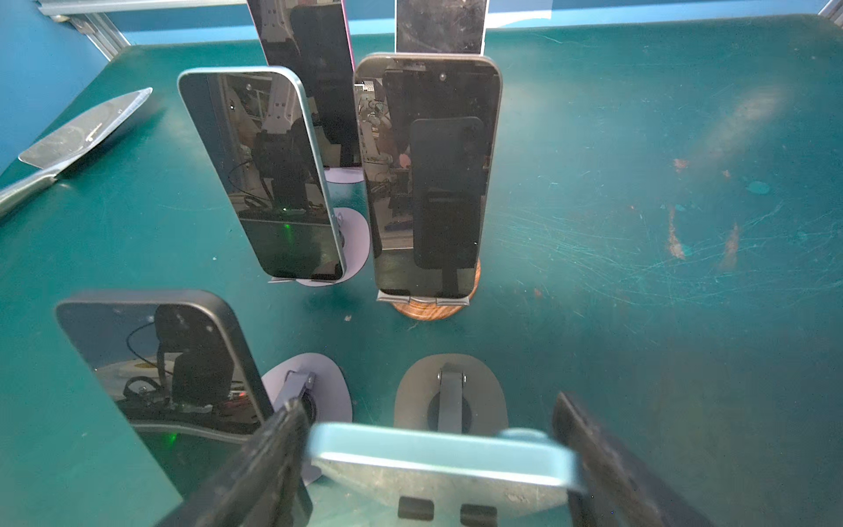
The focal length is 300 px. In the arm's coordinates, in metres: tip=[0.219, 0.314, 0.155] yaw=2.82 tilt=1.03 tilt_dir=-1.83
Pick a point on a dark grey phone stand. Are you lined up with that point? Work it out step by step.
Dark grey phone stand: at (483, 396)
Spot straight below the gripper: (441, 427)
Gap right in the image ≈ 0.032 m
Gap up in the image ≈ 0.019 m
Image right, in the arm's axes = (cos(yaw), sin(yaw)) = (cos(2.82), sin(2.82)) = (-0.949, 0.316)
Image up, in the arm's axes = (-sin(yaw), cos(yaw)) = (-0.316, -0.949)
Move = gap right * image right + gap up * image up = 0.032 * (-0.949, 0.316) + 0.019 * (-0.316, -0.949) = (-0.036, -0.008) m
New position = tip + move = (0.219, 0.314) + (-0.036, -0.008) = (0.183, 0.306) m
Length of the move = sqrt((-0.036)^2 + (-0.008)^2) = 0.037 m
Lined up (within 0.02 m)? 0.037 >= 0.02, so no
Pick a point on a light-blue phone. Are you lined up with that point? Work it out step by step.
Light-blue phone: at (438, 451)
Spot straight below the gripper: (441, 427)
Gap right in the image ≈ 0.006 m
Gap up in the image ≈ -0.009 m
Image right, in the arm's axes = (cos(yaw), sin(yaw)) = (cos(2.82), sin(2.82)) = (-0.949, 0.316)
Image up, in the arm's axes = (-sin(yaw), cos(yaw)) = (-0.316, -0.949)
Move = gap right * image right + gap up * image up = 0.006 * (-0.949, 0.316) + (-0.009) * (-0.316, -0.949) = (-0.003, 0.010) m
New position = tip + move = (0.219, 0.314) + (-0.003, 0.010) = (0.216, 0.324) m
Length of the move = sqrt((-0.003)^2 + 0.010^2) = 0.010 m
Lined up (within 0.02 m)? 0.010 < 0.02, so yes
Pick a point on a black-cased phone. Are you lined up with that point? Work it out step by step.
Black-cased phone: at (159, 365)
Spot straight below the gripper: (441, 427)
Gap right in the image ≈ -0.106 m
Gap up in the image ≈ 0.016 m
Image right, in the arm's axes = (cos(yaw), sin(yaw)) = (cos(2.82), sin(2.82)) = (-0.949, 0.316)
Image up, in the arm's axes = (-sin(yaw), cos(yaw)) = (-0.316, -0.949)
Move = gap right * image right + gap up * image up = -0.106 * (-0.949, 0.316) + 0.016 * (-0.316, -0.949) = (0.096, -0.049) m
New position = tip + move = (0.219, 0.314) + (0.096, -0.049) = (0.315, 0.265) m
Length of the move = sqrt(0.096^2 + (-0.049)^2) = 0.108 m
Lined up (within 0.02 m)? 0.108 >= 0.02, so no
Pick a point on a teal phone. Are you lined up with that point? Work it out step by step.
Teal phone: at (264, 174)
Spot straight below the gripper: (441, 427)
Gap right in the image ≈ -0.104 m
Gap up in the image ≈ 0.129 m
Image right, in the arm's axes = (cos(yaw), sin(yaw)) = (cos(2.82), sin(2.82)) = (-0.949, 0.316)
Image up, in the arm's axes = (-sin(yaw), cos(yaw)) = (-0.316, -0.949)
Move = gap right * image right + gap up * image up = -0.104 * (-0.949, 0.316) + 0.129 * (-0.316, -0.949) = (0.058, -0.155) m
New position = tip + move = (0.219, 0.314) + (0.058, -0.155) = (0.277, 0.159) m
Length of the move = sqrt(0.058^2 + (-0.155)^2) = 0.165 m
Lined up (within 0.02 m)? 0.165 >= 0.02, so no
